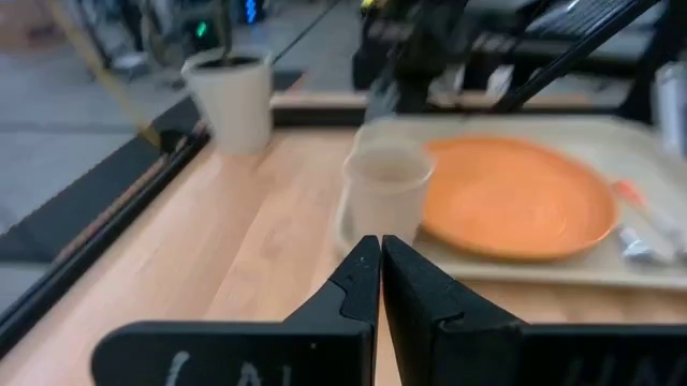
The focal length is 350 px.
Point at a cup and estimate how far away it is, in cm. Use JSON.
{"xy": [230, 84], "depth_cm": 49.6}
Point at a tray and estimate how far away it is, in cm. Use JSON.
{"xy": [607, 140], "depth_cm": 53.9}
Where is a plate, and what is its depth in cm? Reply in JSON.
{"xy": [521, 203], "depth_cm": 42.5}
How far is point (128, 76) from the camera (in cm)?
375.6
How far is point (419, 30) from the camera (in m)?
0.40
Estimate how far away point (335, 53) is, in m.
3.83
